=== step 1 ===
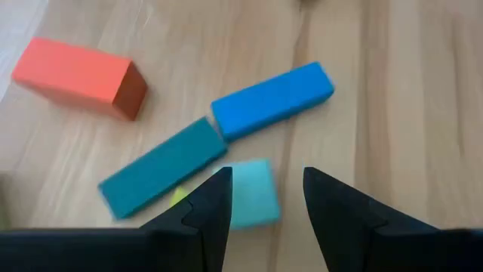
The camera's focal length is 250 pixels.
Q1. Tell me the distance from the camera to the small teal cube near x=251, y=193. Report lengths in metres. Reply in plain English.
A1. Relative to the camera, the small teal cube near x=251, y=193 sits at a depth of 0.120 m.

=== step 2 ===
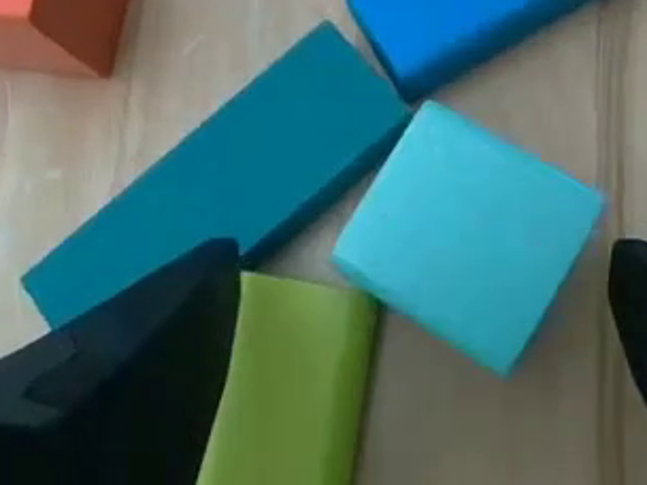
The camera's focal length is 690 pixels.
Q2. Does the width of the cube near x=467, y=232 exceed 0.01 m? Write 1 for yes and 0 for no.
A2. 1

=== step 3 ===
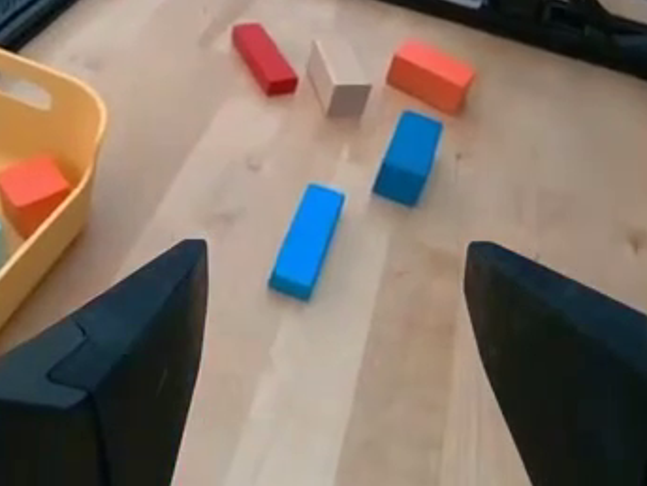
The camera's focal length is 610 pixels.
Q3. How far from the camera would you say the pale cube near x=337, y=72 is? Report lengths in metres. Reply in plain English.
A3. From the viewpoint of this photo, the pale cube near x=337, y=72 is 0.450 m away.

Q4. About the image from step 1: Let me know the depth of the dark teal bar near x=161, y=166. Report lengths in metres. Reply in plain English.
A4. The picture puts the dark teal bar near x=161, y=166 at a depth of 0.138 m.

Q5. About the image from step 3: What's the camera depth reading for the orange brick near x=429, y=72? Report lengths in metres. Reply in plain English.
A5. The orange brick near x=429, y=72 appears at a camera distance of 0.471 m.

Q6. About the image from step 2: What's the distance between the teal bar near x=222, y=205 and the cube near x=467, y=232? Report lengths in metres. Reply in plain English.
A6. The direct distance between the teal bar near x=222, y=205 and the cube near x=467, y=232 works out to 0.045 m.

